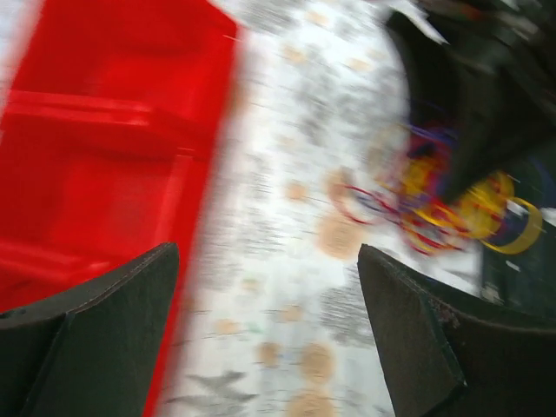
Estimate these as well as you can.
point (56, 251)/point (46, 23) closer to camera: point (56, 251)
point (482, 237) depth (from camera): 265 millimeters
point (121, 21) z distance from camera: 321 millimeters
Distance (point (56, 251), point (142, 31)): 224 millimeters
viewer distance to point (142, 31): 331 millimeters
